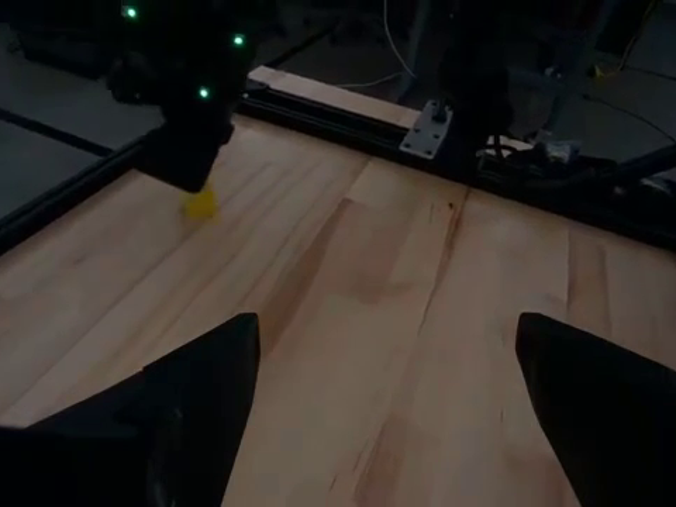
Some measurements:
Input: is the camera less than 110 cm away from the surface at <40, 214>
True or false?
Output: True.
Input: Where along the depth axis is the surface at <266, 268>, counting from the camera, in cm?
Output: 46.6
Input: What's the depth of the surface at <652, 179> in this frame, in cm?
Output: 65.4
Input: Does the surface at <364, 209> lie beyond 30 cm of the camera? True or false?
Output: True.
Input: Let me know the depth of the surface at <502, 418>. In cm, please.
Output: 36.9
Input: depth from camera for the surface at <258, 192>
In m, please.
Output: 0.559
